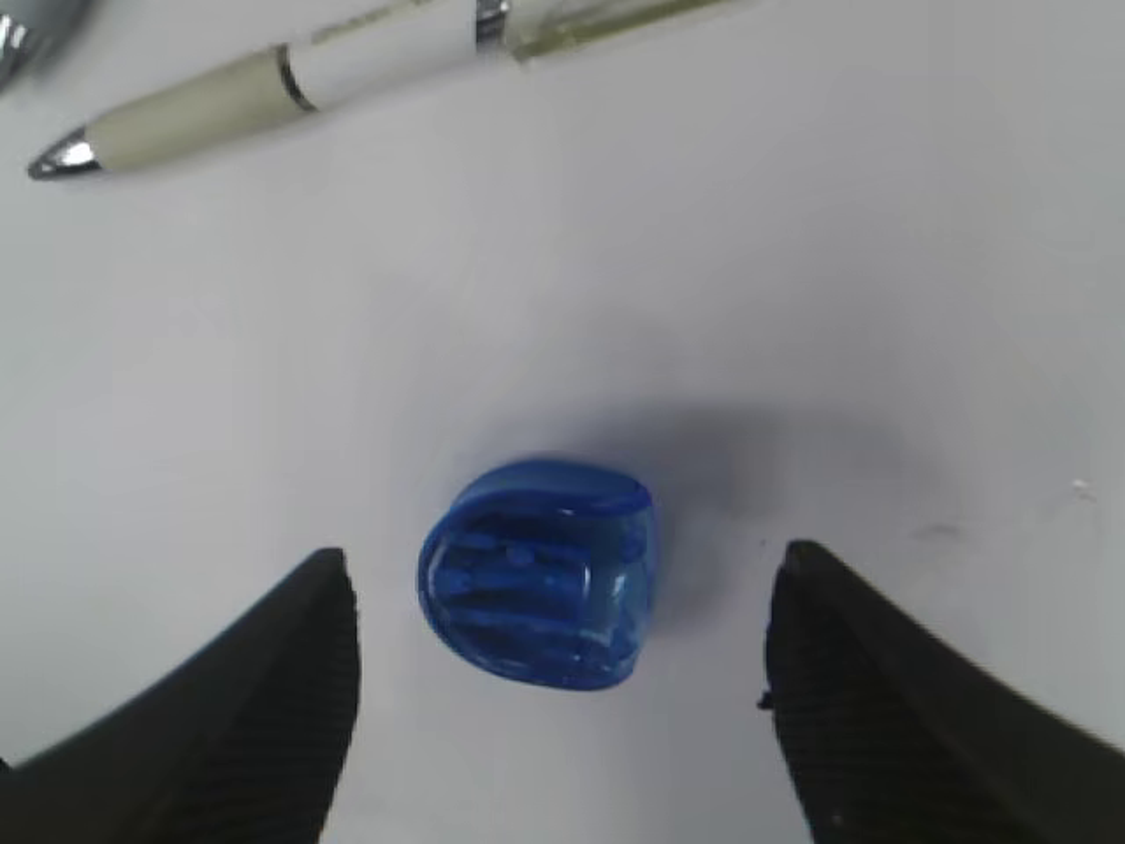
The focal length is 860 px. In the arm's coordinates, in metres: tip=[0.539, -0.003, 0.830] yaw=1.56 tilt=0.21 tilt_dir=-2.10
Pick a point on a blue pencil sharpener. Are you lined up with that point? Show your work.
Blue pencil sharpener: at (542, 577)
Where the gripper would land: (581, 494)
Offset right in the image ~ -0.006 m
Offset up in the image ~ -0.015 m
Image right, in the arm's axes = (cos(yaw), sin(yaw)) = (cos(1.56), sin(1.56)) = (0.011, 1.000)
Image up, in the arm's axes = (-sin(yaw), cos(yaw)) = (-1.000, 0.011)
Move = offset right * image right + offset up * image up = -0.006 * (0.011, 1.000) + (-0.015) * (-1.000, 0.011) = (0.015, -0.006) m
Goal = tip + move = (0.539, -0.003) + (0.015, -0.006) = (0.554, -0.009) m
Length of the move = sqrt(0.015**2 + (-0.006)**2) = 0.016 m
Lined up (within 0.02 m)? 0.016 < 0.02, so yes
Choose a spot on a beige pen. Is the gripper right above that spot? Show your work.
Beige pen: at (299, 80)
Where the gripper would land: (581, 494)
Offset right in the image ~ -0.051 m
Offset up in the image ~ 0.065 m
Image right, in the arm's axes = (cos(yaw), sin(yaw)) = (cos(1.56), sin(1.56)) = (0.011, 1.000)
Image up, in the arm's axes = (-sin(yaw), cos(yaw)) = (-1.000, 0.011)
Move = offset right * image right + offset up * image up = -0.051 * (0.011, 1.000) + 0.065 * (-1.000, 0.011) = (-0.066, -0.050) m
Goal = tip + move = (0.539, -0.003) + (-0.066, -0.050) = (0.473, -0.053) m
Length of the move = sqrt((-0.066)**2 + (-0.050)**2) = 0.083 m
Lined up (within 0.02 m)? 0.083 >= 0.02, so no
